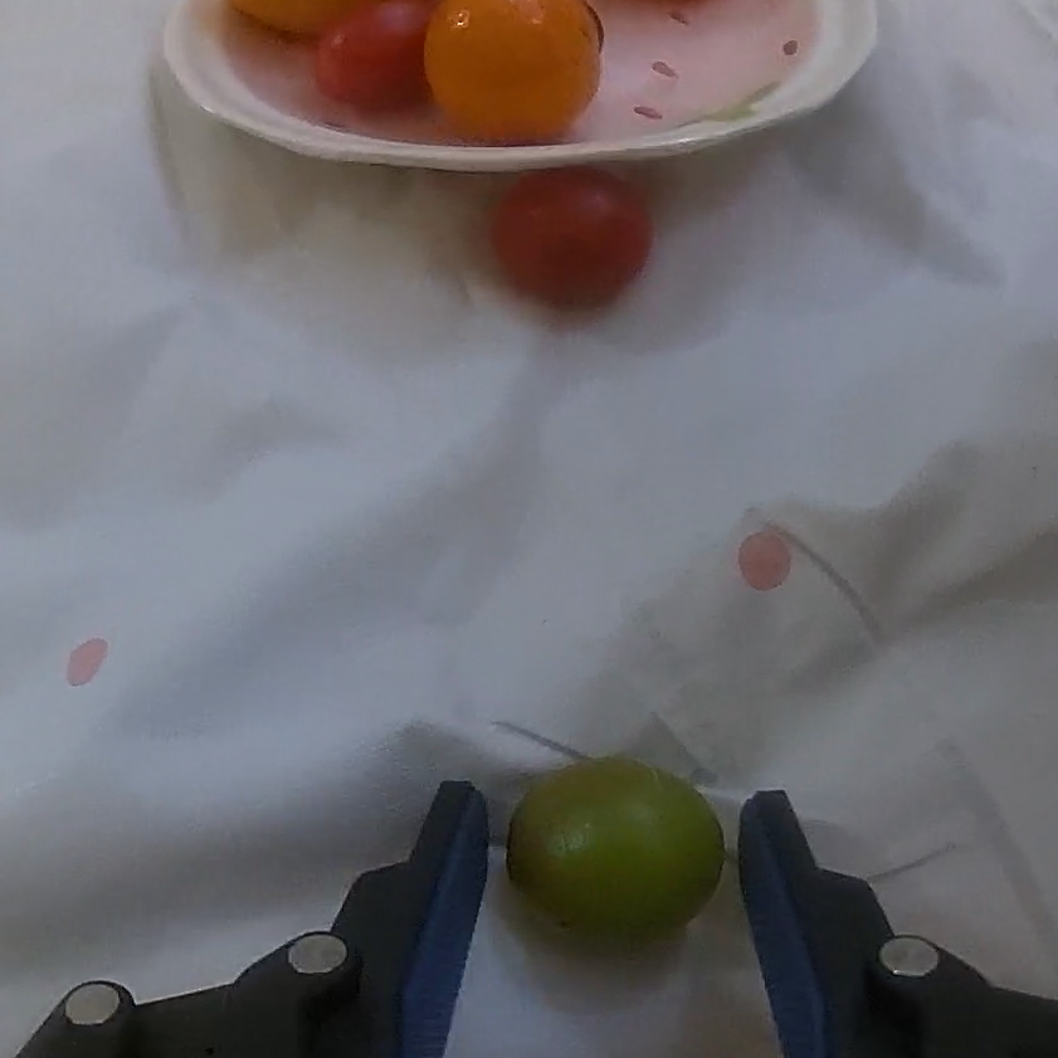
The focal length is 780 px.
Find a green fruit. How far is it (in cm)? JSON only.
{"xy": [615, 847], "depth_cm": 10.6}
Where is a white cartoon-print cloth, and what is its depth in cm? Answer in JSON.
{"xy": [1007, 477], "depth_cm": 14.3}
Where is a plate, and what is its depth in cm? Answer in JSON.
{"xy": [755, 57], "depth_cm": 17.5}
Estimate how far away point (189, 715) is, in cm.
11.9
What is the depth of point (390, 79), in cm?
14.7
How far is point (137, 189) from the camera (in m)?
0.141
